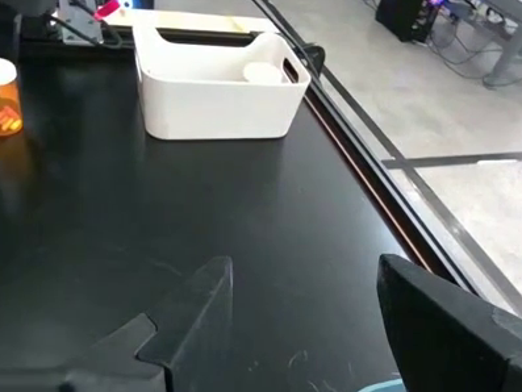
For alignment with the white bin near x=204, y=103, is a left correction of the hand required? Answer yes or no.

Yes.

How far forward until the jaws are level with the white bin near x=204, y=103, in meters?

0.380

